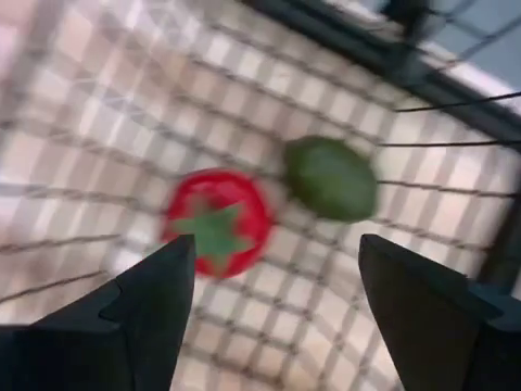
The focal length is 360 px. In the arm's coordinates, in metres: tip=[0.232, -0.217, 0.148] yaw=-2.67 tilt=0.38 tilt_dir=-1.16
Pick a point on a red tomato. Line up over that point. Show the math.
Red tomato: at (217, 222)
Going straight down, the gripper lands at: (266, 229)
Gap right in the picture ≈ -0.028 m
Gap up in the picture ≈ 0.005 m
Picture right, in the arm's axes = (cos(yaw), sin(yaw)) = (cos(-2.67), sin(-2.67)) = (-0.891, -0.454)
Picture up, in the arm's axes = (-sin(yaw), cos(yaw)) = (0.454, -0.891)
Move = gap right · picture right + gap up · picture up = -0.028 · (-0.891, -0.454) + 0.005 · (0.454, -0.891) = (0.027, 0.008) m
New position = tip + move = (0.232, -0.217) + (0.027, 0.008) = (0.259, -0.209) m
Length of the move = √(0.027² + 0.008²) = 0.028 m
Lined up before moving (within 0.02 m)? 0.028 ≥ 0.02, so no
